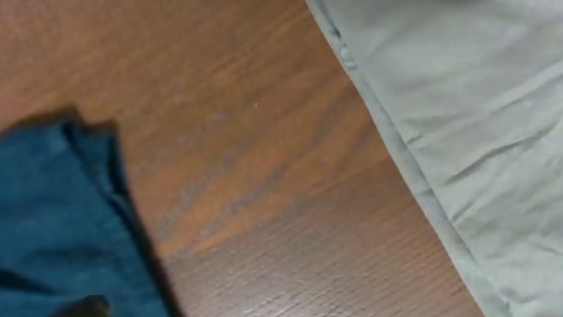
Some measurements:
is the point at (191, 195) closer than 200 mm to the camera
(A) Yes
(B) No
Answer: (B)
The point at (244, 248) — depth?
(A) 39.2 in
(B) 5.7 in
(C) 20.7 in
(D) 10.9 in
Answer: (D)
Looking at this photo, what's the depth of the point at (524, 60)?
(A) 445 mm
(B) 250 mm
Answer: (B)
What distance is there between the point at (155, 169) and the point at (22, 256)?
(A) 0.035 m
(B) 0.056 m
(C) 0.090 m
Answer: (C)
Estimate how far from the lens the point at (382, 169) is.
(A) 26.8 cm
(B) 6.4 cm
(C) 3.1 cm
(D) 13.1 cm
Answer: (A)
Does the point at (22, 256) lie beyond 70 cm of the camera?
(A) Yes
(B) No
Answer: (B)
